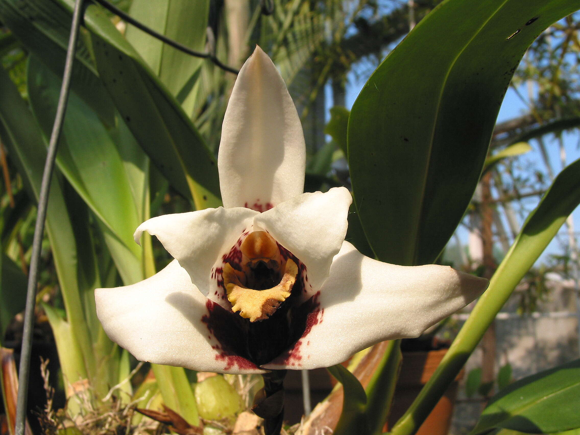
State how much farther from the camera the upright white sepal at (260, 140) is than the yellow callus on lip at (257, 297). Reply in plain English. From the viewpoint, the upright white sepal at (260, 140) is farther than the yellow callus on lip at (257, 297) by approximately 3.1 cm.
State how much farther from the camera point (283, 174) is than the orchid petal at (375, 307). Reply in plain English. From the viewpoint, point (283, 174) is farther than the orchid petal at (375, 307) by approximately 3.7 cm.
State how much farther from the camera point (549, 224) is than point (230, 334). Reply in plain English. From the viewpoint, point (549, 224) is farther than point (230, 334) by approximately 7.3 cm.
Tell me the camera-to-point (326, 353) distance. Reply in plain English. Measured from the camera, point (326, 353) is 18.2 cm away.
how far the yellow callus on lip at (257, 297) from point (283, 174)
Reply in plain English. Measured point to point, the yellow callus on lip at (257, 297) and point (283, 174) are 5.7 cm apart.
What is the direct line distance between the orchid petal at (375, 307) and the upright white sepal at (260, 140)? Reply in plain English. The real-world distance between the orchid petal at (375, 307) and the upright white sepal at (260, 140) is approximately 8.2 cm.
